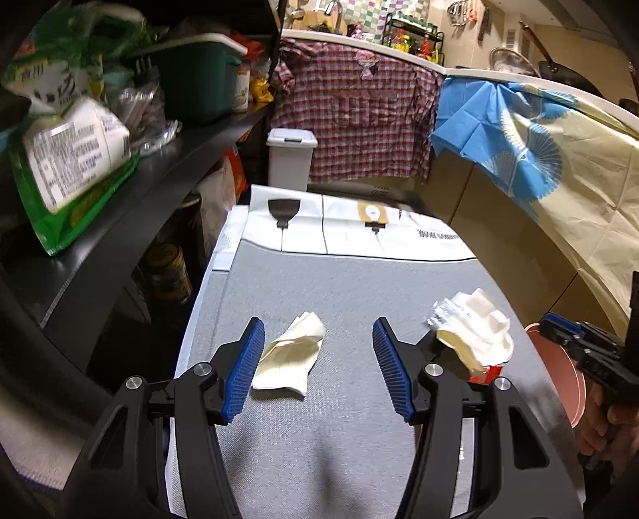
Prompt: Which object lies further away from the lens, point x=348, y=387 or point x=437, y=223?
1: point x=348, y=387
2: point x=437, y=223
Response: 2

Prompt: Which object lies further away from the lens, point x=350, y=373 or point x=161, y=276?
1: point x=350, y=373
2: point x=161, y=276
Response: 2

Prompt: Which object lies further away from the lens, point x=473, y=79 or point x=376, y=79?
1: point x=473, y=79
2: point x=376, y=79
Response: 2

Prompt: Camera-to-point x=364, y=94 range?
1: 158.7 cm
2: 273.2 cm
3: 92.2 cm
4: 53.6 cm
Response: 3

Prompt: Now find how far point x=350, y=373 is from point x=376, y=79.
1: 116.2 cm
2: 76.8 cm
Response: 1

